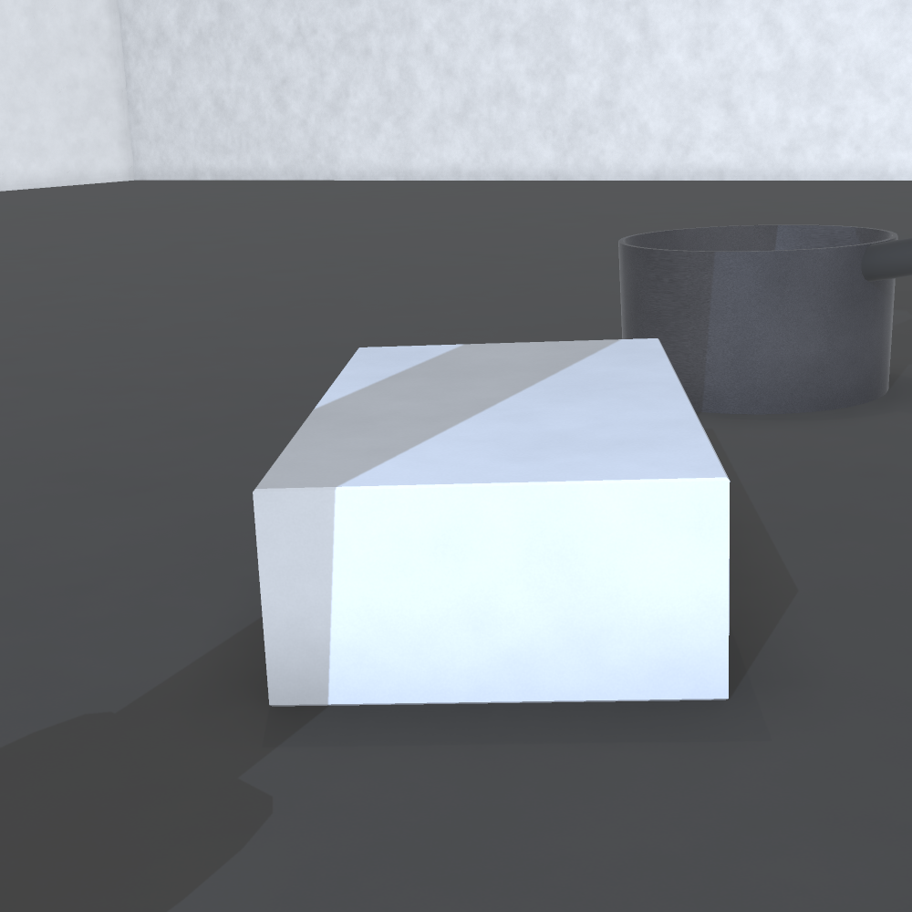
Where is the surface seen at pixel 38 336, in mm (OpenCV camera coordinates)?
(-367, -105, 1242)

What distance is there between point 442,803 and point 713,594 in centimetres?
10.8

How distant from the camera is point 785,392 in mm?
821

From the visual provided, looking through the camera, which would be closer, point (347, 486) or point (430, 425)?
point (347, 486)

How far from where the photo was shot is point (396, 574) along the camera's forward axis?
43.3 centimetres

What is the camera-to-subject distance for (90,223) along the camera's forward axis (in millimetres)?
2585

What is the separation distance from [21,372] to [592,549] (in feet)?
2.444

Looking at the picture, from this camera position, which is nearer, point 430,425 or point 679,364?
point 430,425

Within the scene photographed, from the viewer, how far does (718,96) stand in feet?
10.030

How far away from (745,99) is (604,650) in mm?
2770

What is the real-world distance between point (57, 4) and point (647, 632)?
406.9 cm

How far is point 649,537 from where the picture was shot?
426 mm

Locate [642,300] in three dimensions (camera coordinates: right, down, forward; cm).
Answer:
(11.3, -9.4, 85.4)

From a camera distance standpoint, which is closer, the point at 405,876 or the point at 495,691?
the point at 405,876

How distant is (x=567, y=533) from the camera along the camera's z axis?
427 millimetres

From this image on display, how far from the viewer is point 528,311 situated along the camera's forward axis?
1.272 meters

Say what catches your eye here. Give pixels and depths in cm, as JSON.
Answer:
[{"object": "box", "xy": [497, 532], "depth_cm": 42.8}]

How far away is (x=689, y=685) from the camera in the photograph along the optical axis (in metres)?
0.437
